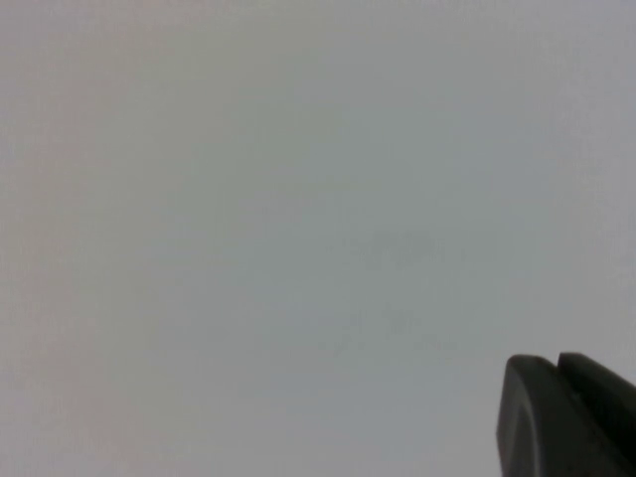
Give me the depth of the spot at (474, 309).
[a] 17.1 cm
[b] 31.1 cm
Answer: [b]
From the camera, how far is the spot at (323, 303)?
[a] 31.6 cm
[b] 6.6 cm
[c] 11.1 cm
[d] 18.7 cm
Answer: [a]
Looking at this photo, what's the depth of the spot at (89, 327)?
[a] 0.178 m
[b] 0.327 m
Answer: [b]
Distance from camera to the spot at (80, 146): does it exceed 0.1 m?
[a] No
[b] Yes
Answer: [b]
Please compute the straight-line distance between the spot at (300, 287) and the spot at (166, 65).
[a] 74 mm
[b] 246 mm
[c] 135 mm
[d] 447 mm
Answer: [c]
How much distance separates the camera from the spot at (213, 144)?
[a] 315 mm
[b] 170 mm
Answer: [a]
